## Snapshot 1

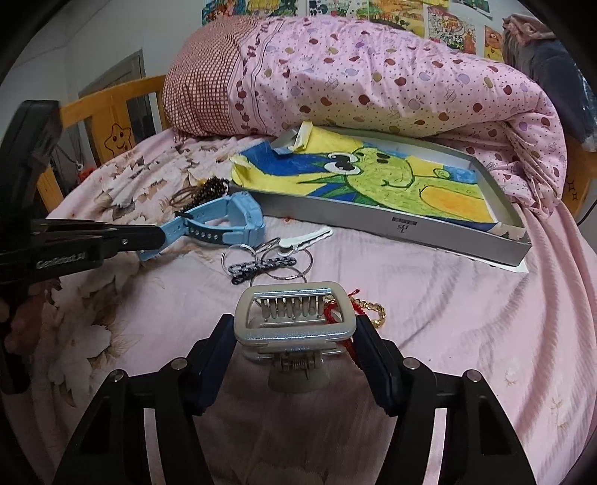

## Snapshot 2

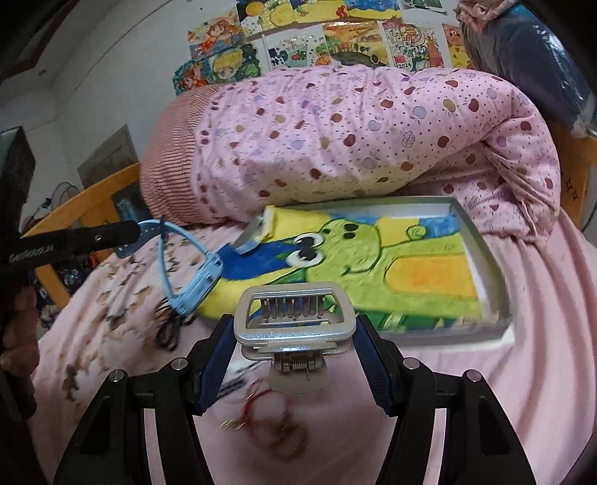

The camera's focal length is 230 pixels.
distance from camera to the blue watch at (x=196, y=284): 16 centimeters.
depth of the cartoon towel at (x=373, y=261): 28 centimeters.
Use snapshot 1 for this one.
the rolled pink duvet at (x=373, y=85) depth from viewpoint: 26 centimeters.
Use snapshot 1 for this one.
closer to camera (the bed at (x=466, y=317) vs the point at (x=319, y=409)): The point at (x=319, y=409).
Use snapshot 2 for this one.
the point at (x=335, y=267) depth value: 29 centimeters.
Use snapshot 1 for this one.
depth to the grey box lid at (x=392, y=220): 19 centimeters.
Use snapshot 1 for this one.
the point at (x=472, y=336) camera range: 13 centimeters.
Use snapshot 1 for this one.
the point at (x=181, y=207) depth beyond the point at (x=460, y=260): 8 centimeters.
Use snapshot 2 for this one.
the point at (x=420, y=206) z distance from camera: 32 centimeters.
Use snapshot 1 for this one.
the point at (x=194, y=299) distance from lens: 16 centimeters.
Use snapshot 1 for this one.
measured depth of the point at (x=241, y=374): 12 centimeters.
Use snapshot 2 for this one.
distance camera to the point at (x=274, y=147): 32 centimeters.
